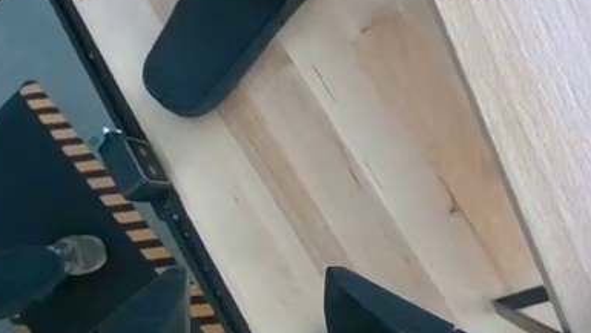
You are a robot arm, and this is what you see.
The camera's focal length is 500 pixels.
**Question:** Is it the spot at pixel column 54, row 181 or the spot at pixel column 376, row 178 that's farther from the camera?
**Answer:** the spot at pixel column 54, row 181

**Question:** Is it the spot at pixel column 577, row 85 or the spot at pixel column 409, row 204 that's farther from the camera?
**Answer:** the spot at pixel column 409, row 204

**Question:** i need the depth for the spot at pixel column 456, row 191
I need it in cm. Round it.
**Answer:** 39cm

